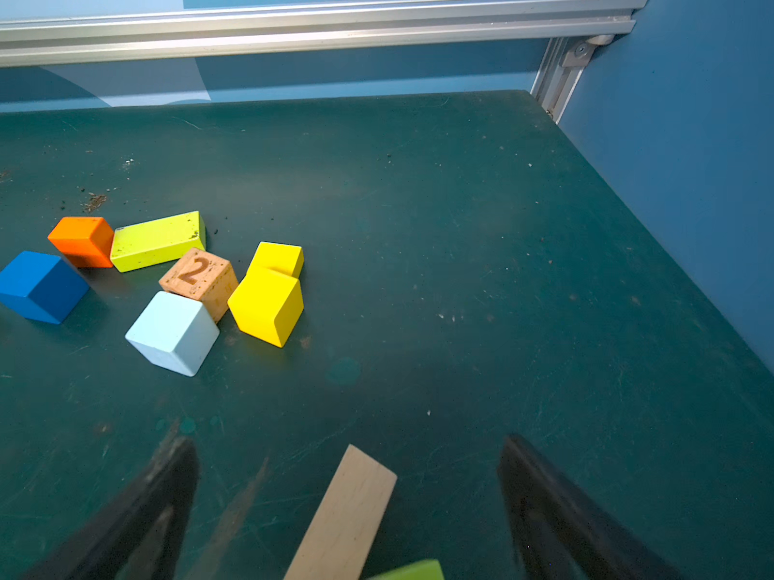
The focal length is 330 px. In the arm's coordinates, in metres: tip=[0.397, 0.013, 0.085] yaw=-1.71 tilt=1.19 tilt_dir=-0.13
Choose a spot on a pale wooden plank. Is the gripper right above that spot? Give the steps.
Pale wooden plank: pixel (343, 513)
Where the gripper would land: (342, 500)
Error right in the image ≈ 0.001 m
Error up in the image ≈ -0.004 m
Image right, in the arm's axes = (cos(yaw), sin(yaw)) = (cos(-1.71), sin(-1.71)) = (-0.139, -0.990)
Image up, in the arm's axes = (-sin(yaw), cos(yaw)) = (0.990, -0.139)
Move = error right × image right + error up × image up = 0.001 × (-0.139, -0.990) + (-0.004) × (0.990, -0.139) = (-0.004, 0.000) m
Goal = tip + move = (0.397, 0.013) + (-0.004, 0.000) = (0.393, 0.013) m
Distance to move = √((-0.004)² + 0.000²) = 0.004 m
Lined up (within 0.02 m)? 0.004 < 0.02, so yes
